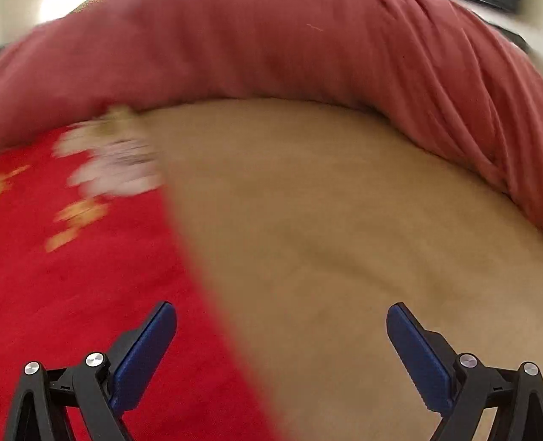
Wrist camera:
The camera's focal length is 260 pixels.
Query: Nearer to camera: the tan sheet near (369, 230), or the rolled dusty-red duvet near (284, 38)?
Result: The tan sheet is closer.
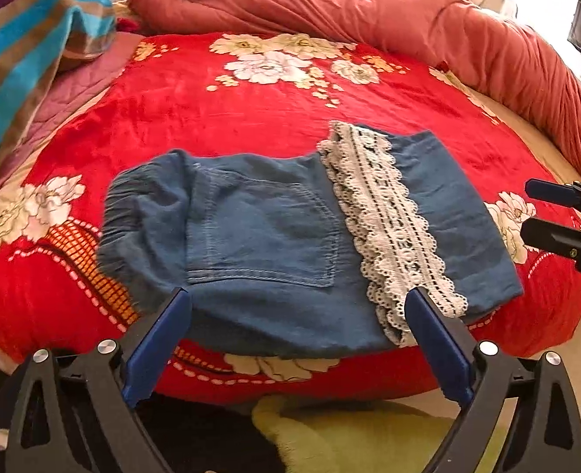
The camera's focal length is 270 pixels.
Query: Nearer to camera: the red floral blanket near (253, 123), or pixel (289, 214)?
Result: Pixel (289, 214) is closer.
